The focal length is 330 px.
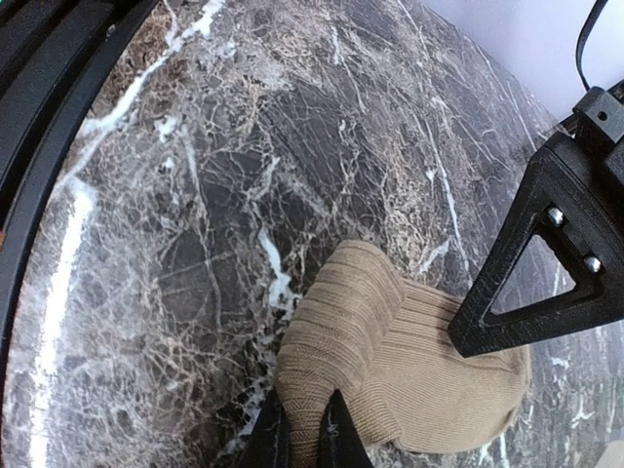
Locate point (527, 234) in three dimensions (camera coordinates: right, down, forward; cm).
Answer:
(7.8, 0.0, 9.8)

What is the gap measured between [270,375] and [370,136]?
4.99 inches

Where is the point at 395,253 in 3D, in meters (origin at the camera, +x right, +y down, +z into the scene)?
(0.041, 0.009, 0.145)

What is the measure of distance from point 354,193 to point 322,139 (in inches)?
1.16

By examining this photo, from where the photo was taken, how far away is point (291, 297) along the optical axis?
11.5cm

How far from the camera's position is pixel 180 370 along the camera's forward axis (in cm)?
8.9

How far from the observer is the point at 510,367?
0.474 ft

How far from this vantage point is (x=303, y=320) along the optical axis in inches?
3.96

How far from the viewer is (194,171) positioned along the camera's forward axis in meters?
0.115

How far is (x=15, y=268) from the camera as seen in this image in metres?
0.075

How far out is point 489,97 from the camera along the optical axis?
30.2 cm

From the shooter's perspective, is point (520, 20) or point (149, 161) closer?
point (149, 161)

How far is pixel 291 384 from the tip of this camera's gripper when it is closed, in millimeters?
14

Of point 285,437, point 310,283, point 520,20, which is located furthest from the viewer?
point 520,20

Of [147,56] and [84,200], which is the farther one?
[147,56]

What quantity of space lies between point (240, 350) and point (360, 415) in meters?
0.047

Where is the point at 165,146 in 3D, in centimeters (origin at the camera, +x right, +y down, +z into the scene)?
(-5.1, -3.2, 11.3)

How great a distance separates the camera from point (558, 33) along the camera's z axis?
37.9 centimetres

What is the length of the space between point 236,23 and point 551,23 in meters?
0.543

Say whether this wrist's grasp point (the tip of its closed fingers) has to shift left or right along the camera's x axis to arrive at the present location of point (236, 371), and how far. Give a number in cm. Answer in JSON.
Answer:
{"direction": "left", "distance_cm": 2.1}

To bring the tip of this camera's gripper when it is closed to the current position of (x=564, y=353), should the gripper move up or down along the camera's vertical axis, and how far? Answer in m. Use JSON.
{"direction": "down", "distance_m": 0.043}

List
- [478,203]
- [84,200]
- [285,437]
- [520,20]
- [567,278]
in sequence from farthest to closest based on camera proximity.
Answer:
1. [520,20]
2. [567,278]
3. [478,203]
4. [84,200]
5. [285,437]

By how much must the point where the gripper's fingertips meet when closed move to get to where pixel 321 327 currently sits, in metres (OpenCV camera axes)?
(0.005, -0.024, 0.005)

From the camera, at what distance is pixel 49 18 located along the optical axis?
0.106 metres

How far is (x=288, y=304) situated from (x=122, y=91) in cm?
10.6

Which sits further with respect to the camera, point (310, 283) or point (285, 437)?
point (310, 283)

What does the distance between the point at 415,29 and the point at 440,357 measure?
0.986ft
